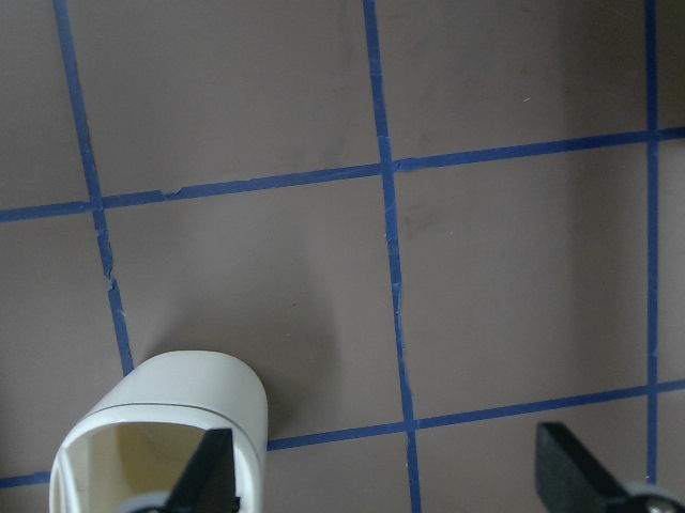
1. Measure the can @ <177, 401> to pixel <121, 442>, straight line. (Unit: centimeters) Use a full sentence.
Measured in 3D, the distance from the can @ <177, 401> to pixel <121, 442> is 13.8 cm.
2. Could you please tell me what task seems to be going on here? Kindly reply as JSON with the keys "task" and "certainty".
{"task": "handling a white, hollow, rounded object with a gripper, possibly picking it up or putting it down", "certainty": "low"}
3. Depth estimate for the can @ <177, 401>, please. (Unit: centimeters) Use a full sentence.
Seen from the camera, the can @ <177, 401> lies at a depth of 31.2 cm.
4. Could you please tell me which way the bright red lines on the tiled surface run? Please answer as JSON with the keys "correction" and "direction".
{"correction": "the lines are blue, not red", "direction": "they cross each other in a grid, some running roughly up and down and others roughly side to side"}
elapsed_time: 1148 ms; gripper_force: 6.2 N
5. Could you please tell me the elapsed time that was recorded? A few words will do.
It was 1148 ms.
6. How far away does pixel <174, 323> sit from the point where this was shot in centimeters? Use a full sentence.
From where the picture was taken, pixel <174, 323> is about 43.0 cm away.
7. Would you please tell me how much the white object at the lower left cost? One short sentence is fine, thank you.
I'm sorry, but the photo can't show what it cost.
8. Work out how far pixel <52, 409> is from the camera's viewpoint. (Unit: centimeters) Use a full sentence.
The camera sees pixel <52, 409> at a depth of 43.3 cm.
